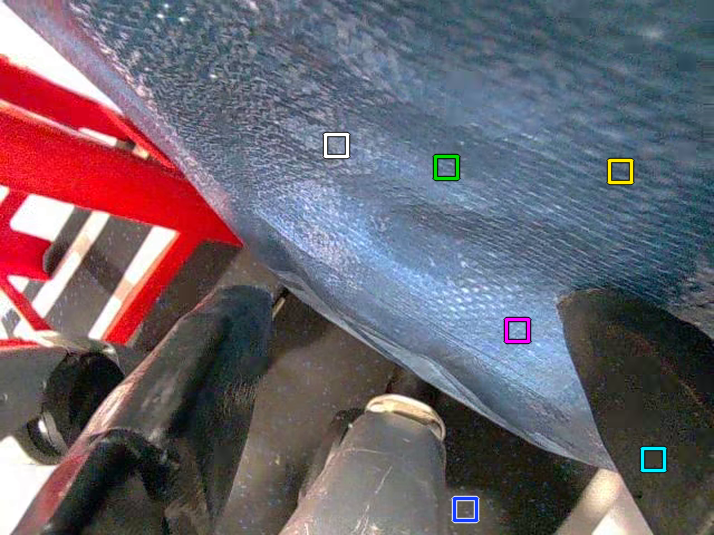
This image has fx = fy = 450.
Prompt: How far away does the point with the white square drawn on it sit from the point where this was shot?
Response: 9 centimetres

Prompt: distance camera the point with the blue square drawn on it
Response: 53 centimetres

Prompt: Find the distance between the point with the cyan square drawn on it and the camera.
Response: 7 centimetres

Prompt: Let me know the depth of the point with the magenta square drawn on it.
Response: 12 centimetres

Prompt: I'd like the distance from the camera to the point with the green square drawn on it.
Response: 8 centimetres

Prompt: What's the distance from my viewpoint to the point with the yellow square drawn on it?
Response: 6 centimetres

